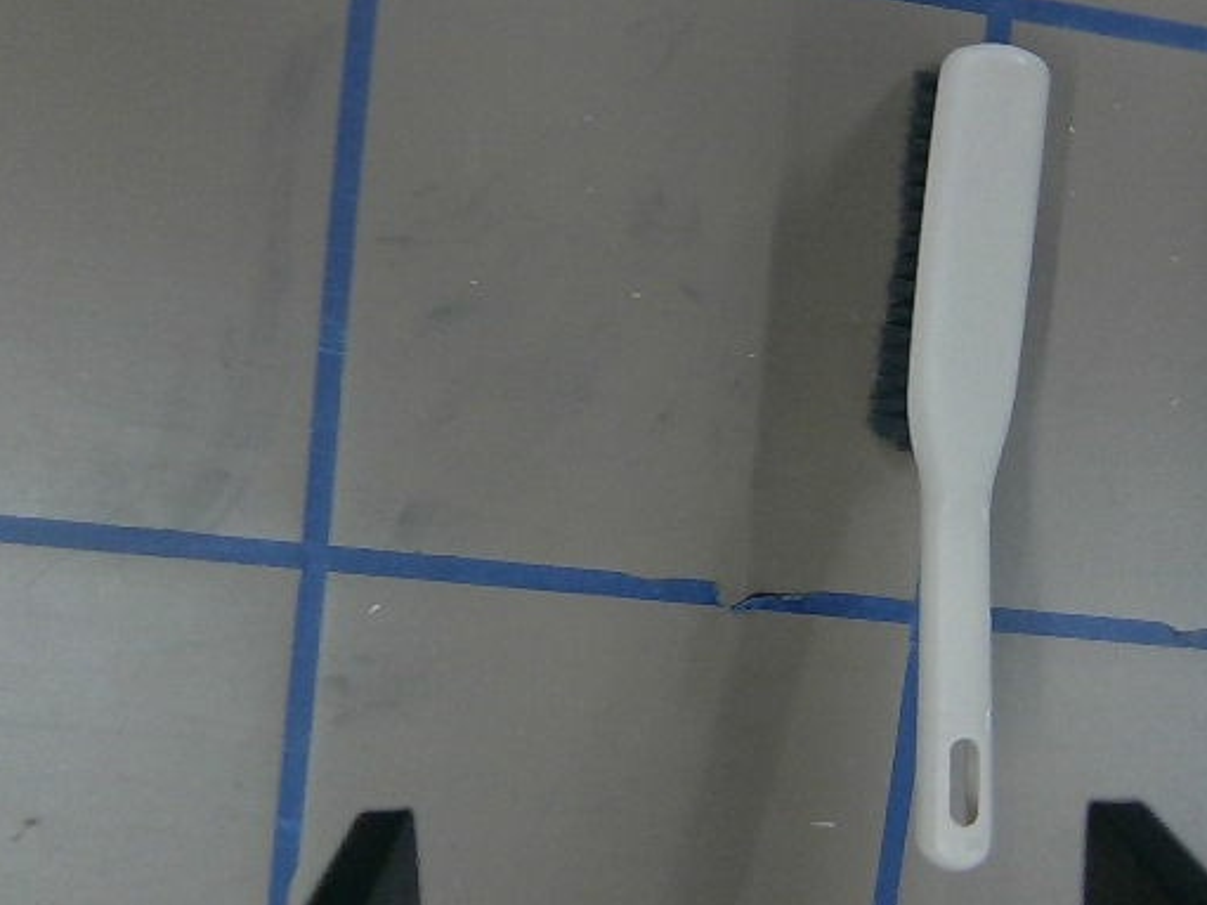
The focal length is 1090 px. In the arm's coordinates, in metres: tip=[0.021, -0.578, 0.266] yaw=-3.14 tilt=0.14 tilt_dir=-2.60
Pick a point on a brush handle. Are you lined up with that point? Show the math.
Brush handle: at (993, 88)
Spot straight below the gripper: (618, 570)
Gap right in the image: about 0.125 m
Gap up in the image: about 0.169 m
Image right, in the arm's axes = (cos(yaw), sin(yaw)) = (cos(-3.14), sin(-3.14)) = (-1.000, -0.002)
Image up, in the arm's axes = (-sin(yaw), cos(yaw)) = (0.002, -1.000)
Move = gap right * image right + gap up * image up = 0.125 * (-1.000, -0.002) + 0.169 * (0.002, -1.000) = (-0.125, -0.169) m
Target = tip + move = (0.021, -0.578) + (-0.125, -0.169) = (-0.104, -0.747) m
Distance to move = sqrt((-0.125)^2 + (-0.169)^2) = 0.210 m
Lined up (within 0.02 m)? 0.210 >= 0.02, so no
